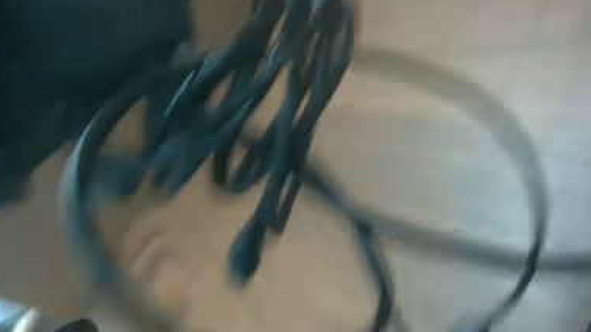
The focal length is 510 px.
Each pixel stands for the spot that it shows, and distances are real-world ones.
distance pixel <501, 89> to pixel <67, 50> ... 23.9 centimeters
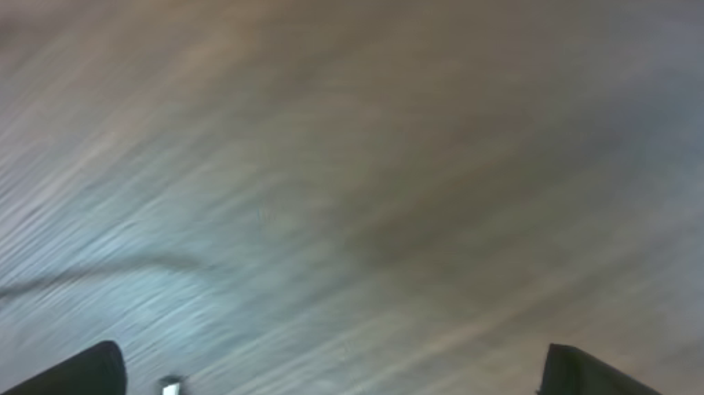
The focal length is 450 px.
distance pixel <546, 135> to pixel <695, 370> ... 8.5 centimeters
